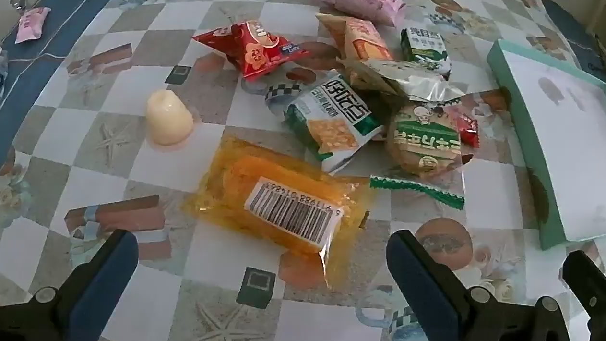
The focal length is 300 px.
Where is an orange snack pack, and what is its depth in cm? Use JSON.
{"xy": [257, 191], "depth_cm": 16.4}
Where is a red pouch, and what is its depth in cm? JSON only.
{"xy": [255, 50], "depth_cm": 22.3}
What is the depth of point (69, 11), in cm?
38.9
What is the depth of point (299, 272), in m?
0.175
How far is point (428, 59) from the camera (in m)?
0.231
